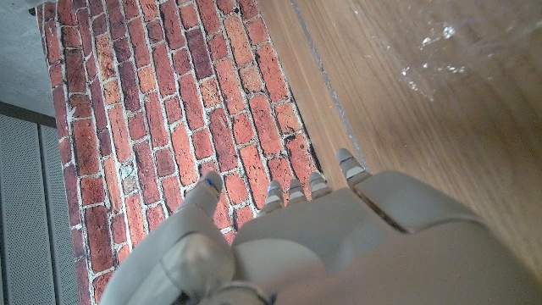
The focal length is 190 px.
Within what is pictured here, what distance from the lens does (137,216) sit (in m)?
0.59

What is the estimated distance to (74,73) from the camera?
27.73 inches

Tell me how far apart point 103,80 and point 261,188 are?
68.1cm

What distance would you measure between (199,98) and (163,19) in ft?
1.08

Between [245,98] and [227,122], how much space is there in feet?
0.29

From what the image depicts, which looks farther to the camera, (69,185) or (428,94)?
(69,185)

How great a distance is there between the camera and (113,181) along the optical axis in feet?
2.07

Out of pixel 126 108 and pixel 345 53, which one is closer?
pixel 345 53

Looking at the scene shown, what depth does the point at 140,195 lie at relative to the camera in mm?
601

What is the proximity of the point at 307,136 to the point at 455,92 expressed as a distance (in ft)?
1.45

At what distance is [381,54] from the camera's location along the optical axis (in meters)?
0.16

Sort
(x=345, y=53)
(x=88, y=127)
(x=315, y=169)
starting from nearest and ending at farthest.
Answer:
(x=345, y=53) → (x=315, y=169) → (x=88, y=127)

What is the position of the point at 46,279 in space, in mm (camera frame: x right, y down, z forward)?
(-1135, 575, 972)

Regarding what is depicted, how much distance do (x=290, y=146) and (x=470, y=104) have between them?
17.73 inches

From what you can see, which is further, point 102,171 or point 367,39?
point 102,171

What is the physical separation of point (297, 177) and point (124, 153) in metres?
0.57

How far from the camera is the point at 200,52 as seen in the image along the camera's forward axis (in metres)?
0.64

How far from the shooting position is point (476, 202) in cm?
12.3

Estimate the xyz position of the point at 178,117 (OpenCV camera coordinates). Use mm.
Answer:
(-290, -121, 617)

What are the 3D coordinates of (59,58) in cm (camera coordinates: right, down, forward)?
(-77.7, -34.0, 70.8)

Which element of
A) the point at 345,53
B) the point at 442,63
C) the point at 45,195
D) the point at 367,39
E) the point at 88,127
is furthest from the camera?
the point at 45,195

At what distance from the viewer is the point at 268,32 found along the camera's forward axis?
2.004 ft

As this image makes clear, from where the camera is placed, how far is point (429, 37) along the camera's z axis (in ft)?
0.38
